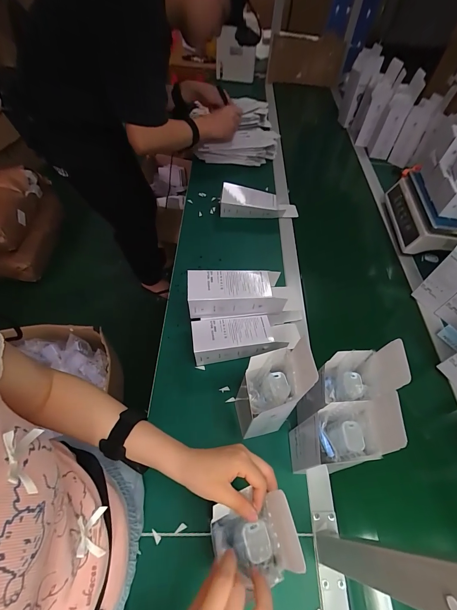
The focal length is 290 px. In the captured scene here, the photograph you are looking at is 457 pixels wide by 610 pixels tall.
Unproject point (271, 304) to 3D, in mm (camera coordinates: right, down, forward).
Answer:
(88, 3, 583)

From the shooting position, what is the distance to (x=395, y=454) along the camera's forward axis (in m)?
0.696

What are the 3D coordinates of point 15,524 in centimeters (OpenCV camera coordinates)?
(-13.7, 14.2, 18.3)

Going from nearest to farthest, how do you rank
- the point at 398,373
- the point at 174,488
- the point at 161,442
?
the point at 161,442 → the point at 398,373 → the point at 174,488

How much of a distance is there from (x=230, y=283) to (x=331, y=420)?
0.984 feet

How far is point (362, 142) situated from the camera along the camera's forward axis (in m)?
1.185

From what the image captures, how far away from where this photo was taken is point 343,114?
1276 millimetres

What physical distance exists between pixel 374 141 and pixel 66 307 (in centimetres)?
199.5

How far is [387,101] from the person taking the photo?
1095 mm

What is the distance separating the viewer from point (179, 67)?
159.6cm

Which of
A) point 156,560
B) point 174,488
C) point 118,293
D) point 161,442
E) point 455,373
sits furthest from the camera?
point 118,293

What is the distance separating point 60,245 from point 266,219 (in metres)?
1.474

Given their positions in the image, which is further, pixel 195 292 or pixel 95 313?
pixel 95 313

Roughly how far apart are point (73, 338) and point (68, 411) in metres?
0.770

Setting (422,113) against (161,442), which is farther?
(422,113)

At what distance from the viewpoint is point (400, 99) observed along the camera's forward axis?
103.3cm

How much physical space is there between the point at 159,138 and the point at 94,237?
1029 millimetres

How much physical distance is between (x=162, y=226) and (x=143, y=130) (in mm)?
731

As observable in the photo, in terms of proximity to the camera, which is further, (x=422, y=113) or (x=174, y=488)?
(x=422, y=113)

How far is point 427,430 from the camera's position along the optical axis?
65.0 centimetres

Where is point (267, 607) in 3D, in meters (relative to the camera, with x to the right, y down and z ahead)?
(0.034, 0.270, 0.239)

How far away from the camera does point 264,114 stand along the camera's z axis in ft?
3.972

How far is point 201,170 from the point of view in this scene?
1.138 m
